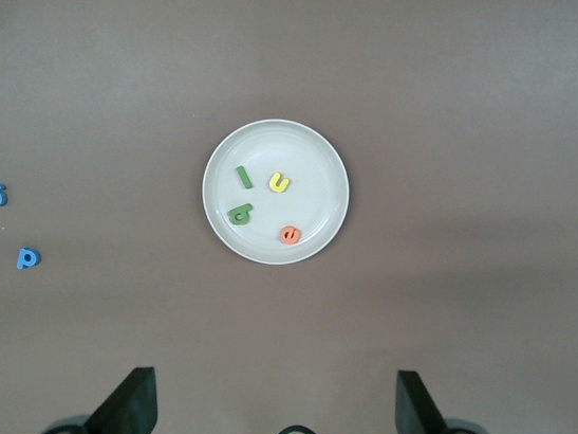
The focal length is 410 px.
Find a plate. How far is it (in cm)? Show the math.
Pixel: (275, 178)
Opposite edges: (203, 192), (348, 192)
Size in the image = 348 - 203 = 145 px
Actual size ≈ 19.8 cm
Distance from the camera = focal length × actual size / size in the image = 410 × 19.8 / 145 = 56.0 cm
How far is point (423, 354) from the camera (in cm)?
63.7
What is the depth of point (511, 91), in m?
0.55
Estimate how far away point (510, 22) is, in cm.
53.0
